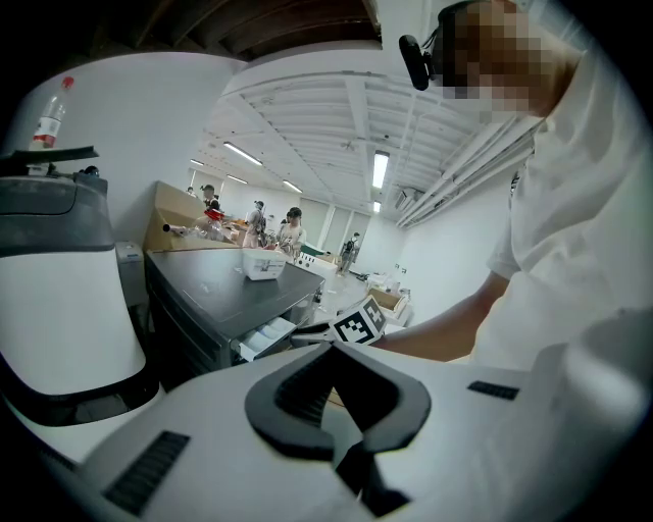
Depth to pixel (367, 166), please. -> 2374 mm.
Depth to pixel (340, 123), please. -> 1705 mm.
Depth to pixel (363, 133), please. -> 1528 mm.
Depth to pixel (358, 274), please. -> 4699 mm.
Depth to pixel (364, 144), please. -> 1724 mm.
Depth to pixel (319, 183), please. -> 4356 mm.
